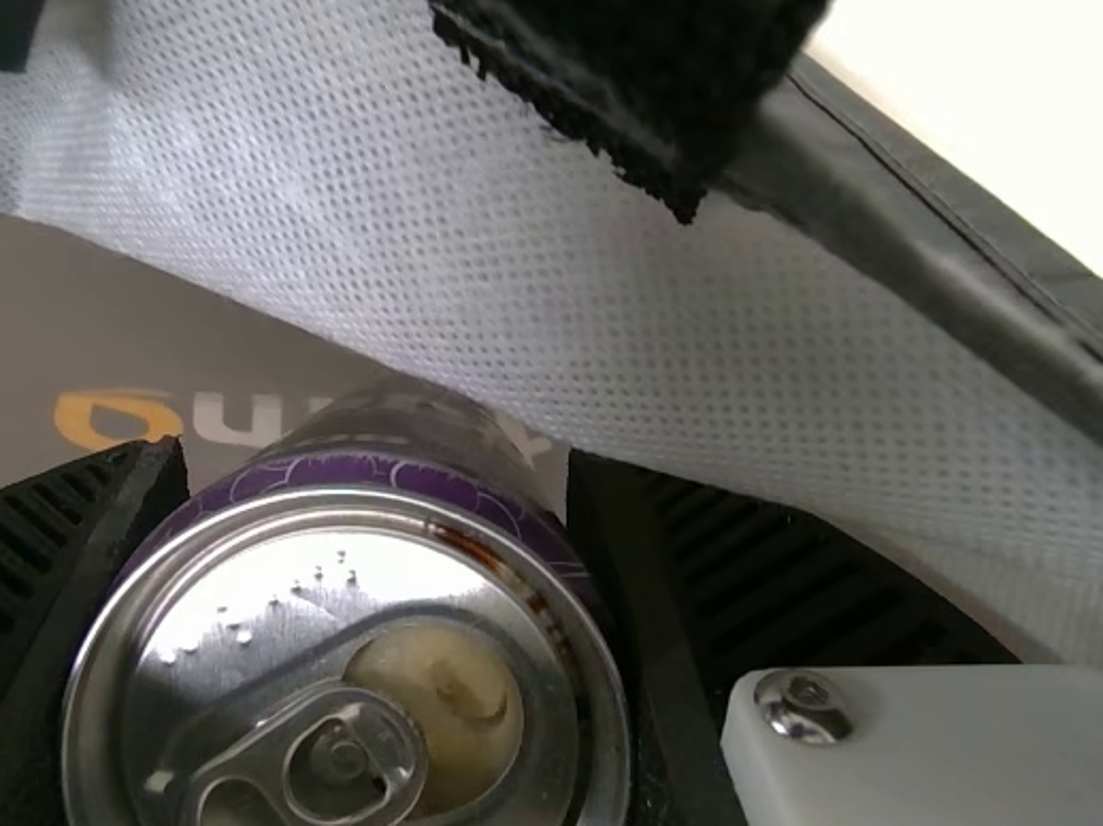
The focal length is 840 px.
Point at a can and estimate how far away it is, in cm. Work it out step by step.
Location: (343, 705)
Endpoints: (81, 650), (607, 650)
Span in pixels = 607 - 81 = 526 px
True span ≈ 4.9 cm
Depth = focal length · true span / span in pixels = 840 · 4.9 / 526 = 7.8 cm
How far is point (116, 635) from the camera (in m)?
0.080
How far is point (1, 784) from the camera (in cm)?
6.6
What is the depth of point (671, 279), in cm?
8.5
